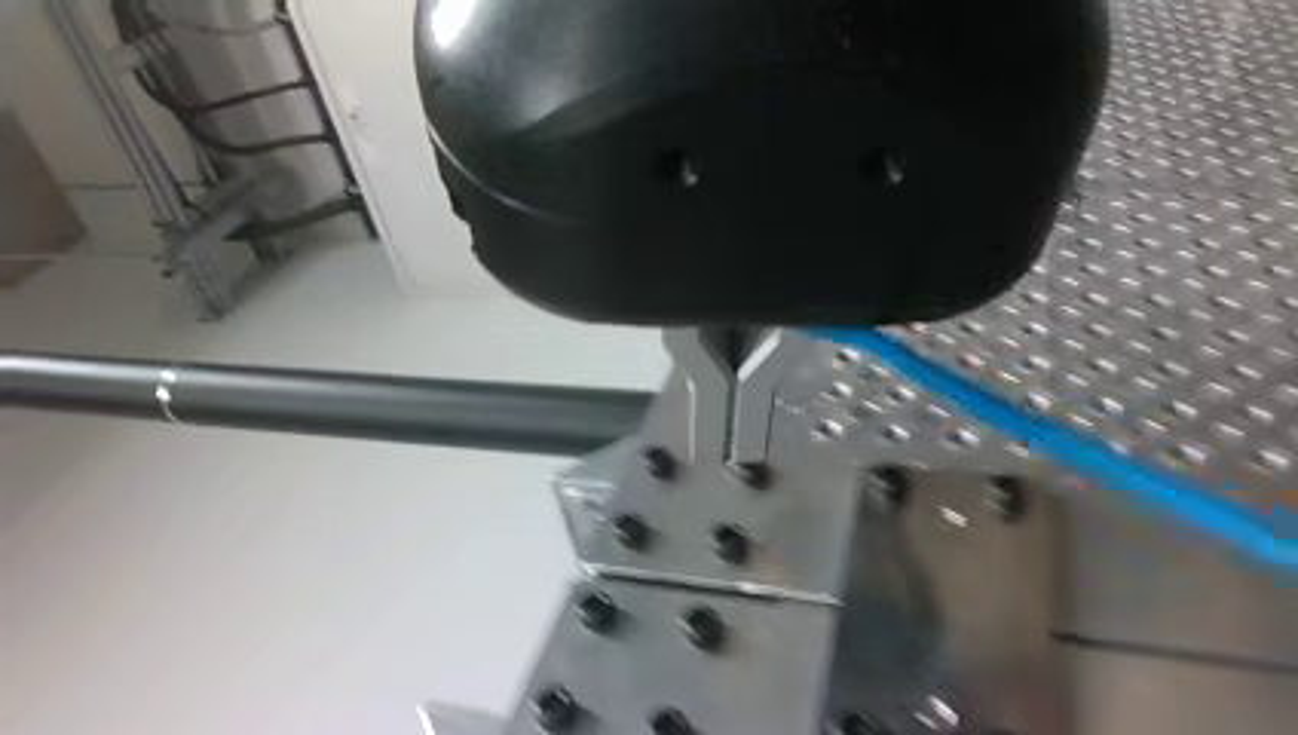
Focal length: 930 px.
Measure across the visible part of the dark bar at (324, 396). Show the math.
True size ≈ 2.8 cm
Endpoints: (322, 433), (326, 372)
Size in pixels = √((326 - 322)² + (433 - 372)²) = 61 px
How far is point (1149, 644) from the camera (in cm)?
21.6
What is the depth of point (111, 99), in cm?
168.3
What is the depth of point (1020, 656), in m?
0.22
